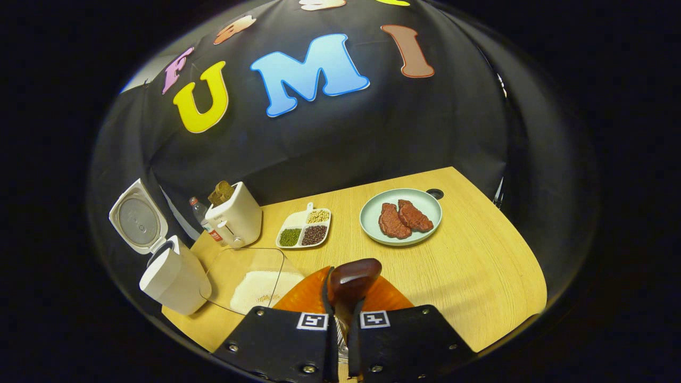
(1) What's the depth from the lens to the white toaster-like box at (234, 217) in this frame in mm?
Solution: 382
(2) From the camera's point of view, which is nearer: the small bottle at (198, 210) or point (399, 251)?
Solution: point (399, 251)
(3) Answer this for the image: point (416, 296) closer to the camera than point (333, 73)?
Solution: yes
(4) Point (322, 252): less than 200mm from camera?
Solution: no
